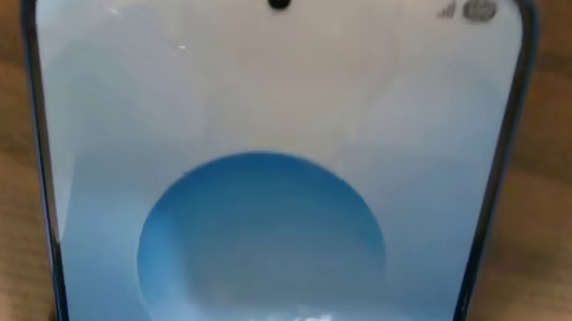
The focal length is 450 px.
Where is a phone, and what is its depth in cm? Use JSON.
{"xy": [276, 97], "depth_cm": 7.0}
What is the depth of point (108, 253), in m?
0.081
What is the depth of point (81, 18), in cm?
6.7
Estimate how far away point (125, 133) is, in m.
0.073
